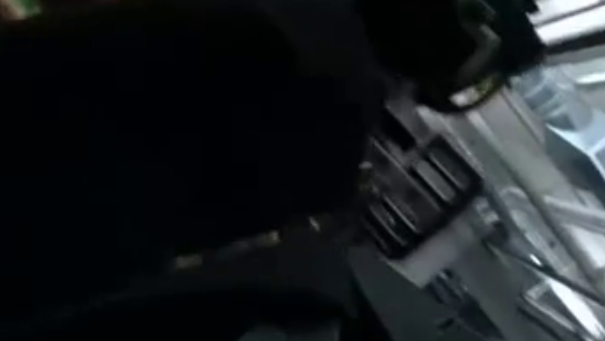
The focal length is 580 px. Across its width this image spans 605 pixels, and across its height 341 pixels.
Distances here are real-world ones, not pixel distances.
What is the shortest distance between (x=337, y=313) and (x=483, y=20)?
268 mm

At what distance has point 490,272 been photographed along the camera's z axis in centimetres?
508.8

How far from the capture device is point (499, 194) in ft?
15.917

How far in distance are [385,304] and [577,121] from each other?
4270 millimetres

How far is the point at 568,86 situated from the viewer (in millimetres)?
3906

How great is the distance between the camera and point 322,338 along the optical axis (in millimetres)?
69

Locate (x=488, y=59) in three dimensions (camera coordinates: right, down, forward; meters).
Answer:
(0.103, -0.061, 0.319)

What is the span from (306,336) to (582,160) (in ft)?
14.273

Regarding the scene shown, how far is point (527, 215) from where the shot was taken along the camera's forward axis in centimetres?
482.7

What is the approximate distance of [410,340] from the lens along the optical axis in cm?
6.9

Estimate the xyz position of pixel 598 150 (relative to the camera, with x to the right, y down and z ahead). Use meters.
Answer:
(1.971, -0.135, 3.840)

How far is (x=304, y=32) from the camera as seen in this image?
17.2 centimetres

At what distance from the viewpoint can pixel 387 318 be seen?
7.5 cm

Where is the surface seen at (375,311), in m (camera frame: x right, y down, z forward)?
(0.010, 0.019, 0.078)

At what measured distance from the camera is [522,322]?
195.60 inches
